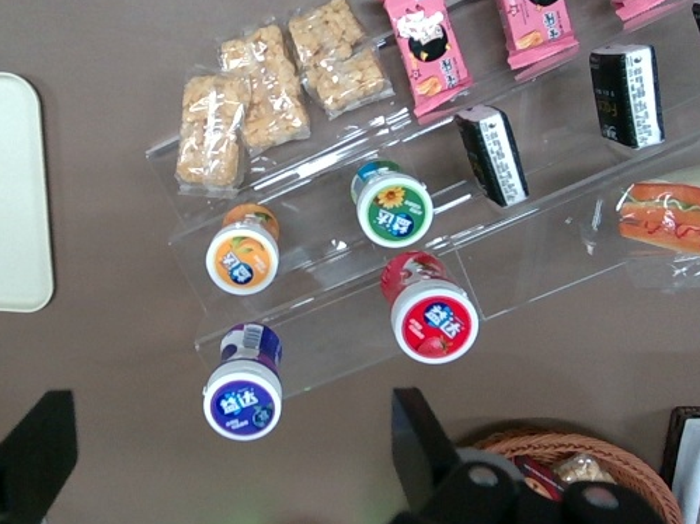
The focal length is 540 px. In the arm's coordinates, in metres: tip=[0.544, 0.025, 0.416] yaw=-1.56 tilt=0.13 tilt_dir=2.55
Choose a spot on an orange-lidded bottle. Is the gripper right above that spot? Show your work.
Orange-lidded bottle: at (243, 251)
Spot straight below the gripper: (294, 164)
Gap right in the image: about -0.032 m
Gap up in the image: about -0.040 m
Image right, in the arm's axes = (cos(yaw), sin(yaw)) = (cos(-1.56), sin(-1.56)) = (0.011, -1.000)
Image up, in the arm's axes = (-sin(yaw), cos(yaw)) = (1.000, 0.011)
Move = gap right * image right + gap up * image up = -0.032 * (0.011, -1.000) + (-0.040) * (1.000, 0.011) = (-0.040, 0.032) m
New position = tip + move = (0.544, 0.025) + (-0.040, 0.032) = (0.504, 0.057) m
Length of the move = sqrt((-0.040)^2 + 0.032^2) = 0.051 m
Lined up (within 0.02 m)? 0.051 >= 0.02, so no
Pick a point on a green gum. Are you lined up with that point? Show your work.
Green gum: at (393, 208)
Spot straight below the gripper: (294, 164)
Gap right in the image: about 0.079 m
Gap up in the image: about -0.007 m
Image right, in the arm's axes = (cos(yaw), sin(yaw)) = (cos(-1.56), sin(-1.56)) = (0.011, -1.000)
Image up, in the arm's axes = (-sin(yaw), cos(yaw)) = (1.000, 0.011)
Move = gap right * image right + gap up * image up = 0.079 * (0.011, -1.000) + (-0.007) * (1.000, 0.011) = (-0.006, -0.079) m
New position = tip + move = (0.544, 0.025) + (-0.006, -0.079) = (0.538, -0.054) m
Length of the move = sqrt((-0.006)^2 + (-0.079)^2) = 0.079 m
Lined up (within 0.02 m)? 0.079 >= 0.02, so no
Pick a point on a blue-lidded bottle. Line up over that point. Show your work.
Blue-lidded bottle: at (243, 393)
Spot straight below the gripper: (294, 164)
Gap right in the image: about -0.028 m
Gap up in the image: about -0.123 m
Image right, in the arm's axes = (cos(yaw), sin(yaw)) = (cos(-1.56), sin(-1.56)) = (0.011, -1.000)
Image up, in the arm's axes = (-sin(yaw), cos(yaw)) = (1.000, 0.011)
Move = gap right * image right + gap up * image up = -0.028 * (0.011, -1.000) + (-0.123) * (1.000, 0.011) = (-0.123, 0.027) m
New position = tip + move = (0.544, 0.025) + (-0.123, 0.027) = (0.421, 0.052) m
Length of the move = sqrt((-0.123)^2 + 0.027^2) = 0.126 m
Already lined up (within 0.02 m)? 0.126 >= 0.02, so no
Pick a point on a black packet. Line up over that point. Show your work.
Black packet: at (490, 154)
Spot straight below the gripper: (294, 164)
Gap right in the image: about 0.156 m
Gap up in the image: about 0.027 m
Image right, in the arm's axes = (cos(yaw), sin(yaw)) = (cos(-1.56), sin(-1.56)) = (0.011, -1.000)
Image up, in the arm's axes = (-sin(yaw), cos(yaw)) = (1.000, 0.011)
Move = gap right * image right + gap up * image up = 0.156 * (0.011, -1.000) + 0.027 * (1.000, 0.011) = (0.029, -0.156) m
New position = tip + move = (0.544, 0.025) + (0.029, -0.156) = (0.573, -0.131) m
Length of the move = sqrt(0.029^2 + (-0.156)^2) = 0.159 m
Already lined up (within 0.02 m)? 0.159 >= 0.02, so no
